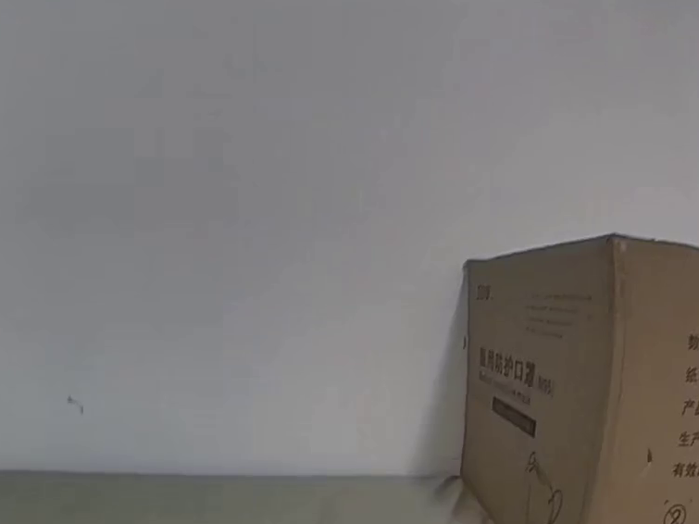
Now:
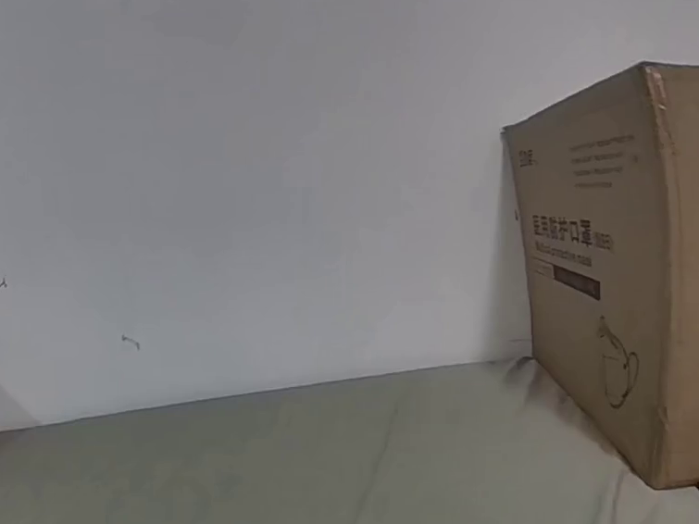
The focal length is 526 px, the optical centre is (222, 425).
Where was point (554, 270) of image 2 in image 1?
[493, 402]
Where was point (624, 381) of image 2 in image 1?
[546, 514]
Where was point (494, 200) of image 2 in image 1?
[447, 326]
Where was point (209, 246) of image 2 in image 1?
[169, 326]
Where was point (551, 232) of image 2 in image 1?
[496, 367]
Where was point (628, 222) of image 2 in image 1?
[571, 372]
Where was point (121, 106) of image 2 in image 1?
[113, 172]
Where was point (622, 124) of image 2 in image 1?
[583, 283]
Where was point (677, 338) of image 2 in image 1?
[601, 483]
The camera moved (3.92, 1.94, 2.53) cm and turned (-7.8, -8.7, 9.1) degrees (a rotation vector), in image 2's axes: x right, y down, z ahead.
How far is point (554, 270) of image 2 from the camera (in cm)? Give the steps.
In image 1: (493, 402)
Lens distortion: too large to triangulate
Depth ≈ 80.1 cm
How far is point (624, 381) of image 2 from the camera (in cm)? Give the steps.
In image 1: (546, 514)
Lens distortion: too large to triangulate
Depth ≈ 57.5 cm
